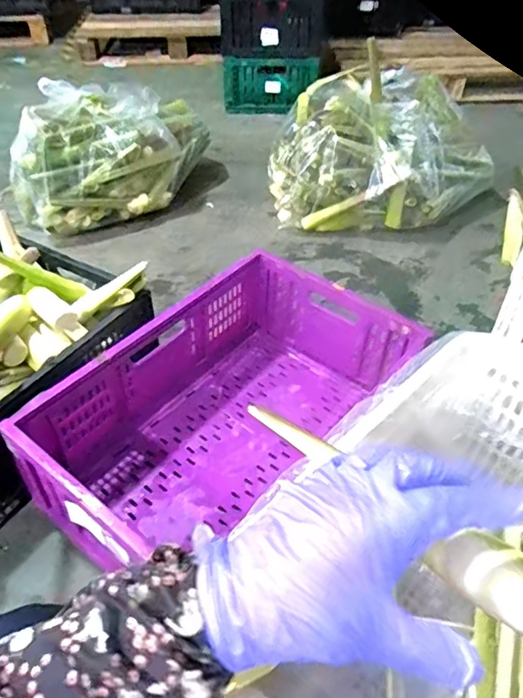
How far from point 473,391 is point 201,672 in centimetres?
65.2

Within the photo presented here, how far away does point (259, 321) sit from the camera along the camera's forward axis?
119.9 cm

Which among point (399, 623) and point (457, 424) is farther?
point (457, 424)

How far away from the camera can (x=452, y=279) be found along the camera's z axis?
1397mm

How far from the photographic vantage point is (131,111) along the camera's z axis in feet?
4.611

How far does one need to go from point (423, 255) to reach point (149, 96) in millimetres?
848

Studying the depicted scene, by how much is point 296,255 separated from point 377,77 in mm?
527

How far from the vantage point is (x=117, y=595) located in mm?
259

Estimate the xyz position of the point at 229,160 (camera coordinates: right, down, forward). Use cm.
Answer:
(-11.6, -67.6, 191.3)

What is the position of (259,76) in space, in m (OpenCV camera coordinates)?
(-0.007, -1.078, 2.109)

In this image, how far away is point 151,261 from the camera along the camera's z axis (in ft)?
4.671

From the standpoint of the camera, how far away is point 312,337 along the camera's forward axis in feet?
3.684

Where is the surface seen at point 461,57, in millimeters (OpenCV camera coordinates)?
(901, -1317, 2406)

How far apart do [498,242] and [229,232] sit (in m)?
0.764

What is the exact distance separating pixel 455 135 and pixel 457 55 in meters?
1.220

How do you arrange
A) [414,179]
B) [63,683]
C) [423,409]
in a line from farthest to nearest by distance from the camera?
[414,179]
[423,409]
[63,683]

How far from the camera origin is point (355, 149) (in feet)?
4.749

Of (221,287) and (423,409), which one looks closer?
(423,409)

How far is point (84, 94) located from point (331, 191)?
0.758m

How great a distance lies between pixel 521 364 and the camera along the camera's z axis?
0.769 meters

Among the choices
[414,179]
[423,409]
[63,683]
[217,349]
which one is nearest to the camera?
[63,683]

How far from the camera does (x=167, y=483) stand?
93.6 cm

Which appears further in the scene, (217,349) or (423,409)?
(217,349)
